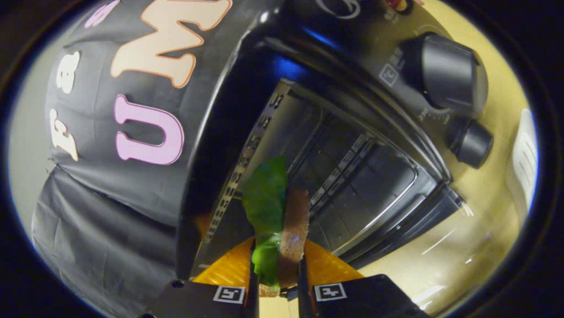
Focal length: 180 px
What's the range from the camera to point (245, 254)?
Approximately 10.4 centimeters.
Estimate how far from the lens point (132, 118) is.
Approximately 45.2 centimeters.
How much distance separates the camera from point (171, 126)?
Approximately 51.0 centimeters.
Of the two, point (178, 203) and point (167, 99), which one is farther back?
Point (178, 203).
